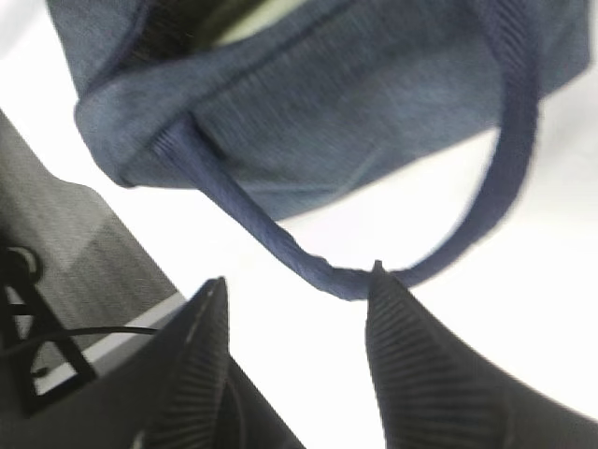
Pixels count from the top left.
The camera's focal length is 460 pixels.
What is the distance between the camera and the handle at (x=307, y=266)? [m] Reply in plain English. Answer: It's about 0.174 meters away.
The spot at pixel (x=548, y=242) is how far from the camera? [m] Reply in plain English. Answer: The spot at pixel (x=548, y=242) sits about 0.286 meters away.
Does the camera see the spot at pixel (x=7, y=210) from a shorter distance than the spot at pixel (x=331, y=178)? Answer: no
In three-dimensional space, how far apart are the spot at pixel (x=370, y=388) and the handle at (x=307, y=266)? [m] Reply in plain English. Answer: approx 0.182 meters
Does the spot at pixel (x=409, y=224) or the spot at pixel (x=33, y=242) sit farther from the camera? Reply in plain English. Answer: Looks like the spot at pixel (x=33, y=242).
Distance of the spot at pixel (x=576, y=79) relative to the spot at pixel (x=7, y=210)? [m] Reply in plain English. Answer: Roughly 1.782 meters.
